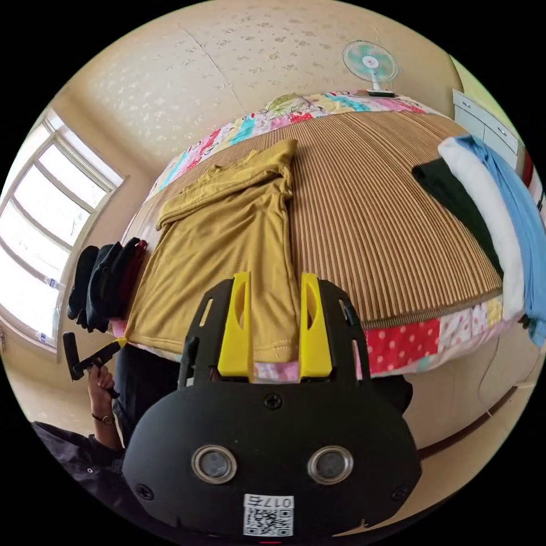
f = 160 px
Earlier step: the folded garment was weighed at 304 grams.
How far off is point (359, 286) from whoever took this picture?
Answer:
21.2 centimetres.
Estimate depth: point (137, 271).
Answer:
54.7 centimetres.
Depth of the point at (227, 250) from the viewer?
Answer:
33.0 centimetres.
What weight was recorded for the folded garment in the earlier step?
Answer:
304 grams
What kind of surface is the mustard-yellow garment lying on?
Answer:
A bed with a brown striped mat
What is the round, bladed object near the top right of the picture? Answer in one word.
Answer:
Fan
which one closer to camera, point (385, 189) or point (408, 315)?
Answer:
Point (408, 315).
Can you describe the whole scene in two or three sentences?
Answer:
A mustard-yellow garment is spread out in front of a black gripper with yellow jaws, with dark folded clothes to the left and blue, white and dark green fabrics hanging at the right. There is a barred window on the left, patterned wallpaper behind, and a fan at the back. A person's hand is holding a black tool at the lower left.
